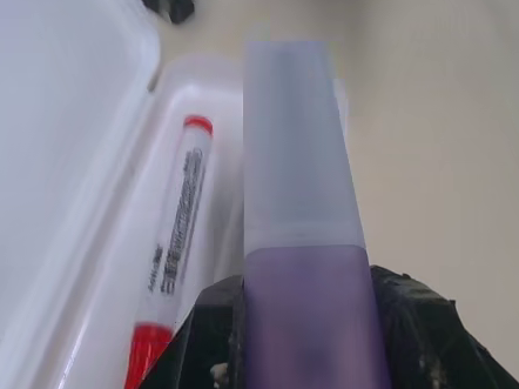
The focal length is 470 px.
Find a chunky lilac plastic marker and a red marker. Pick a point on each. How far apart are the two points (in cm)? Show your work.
Chunky lilac plastic marker: at (318, 383), depth ≈ 7.6 cm
Red marker: at (156, 319), depth ≈ 15.6 cm
Offset in the image plane ≈ 4.6 cm
Depth offset = 15.6 - 7.6 = 8.0 cm
Straight-line distance = √(offset in the image plane² + depth offset²) = √(4.6² + 8.0²) = 9.2 cm
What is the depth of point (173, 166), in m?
0.192
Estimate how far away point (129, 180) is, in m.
0.186
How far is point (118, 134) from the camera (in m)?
0.189
